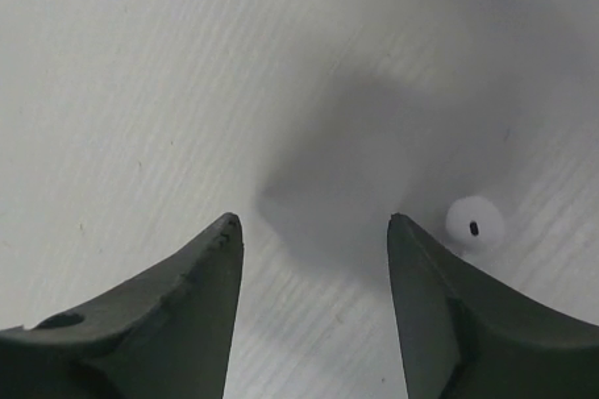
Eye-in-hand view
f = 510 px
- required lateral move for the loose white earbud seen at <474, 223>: right
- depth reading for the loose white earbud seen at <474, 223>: 147 mm
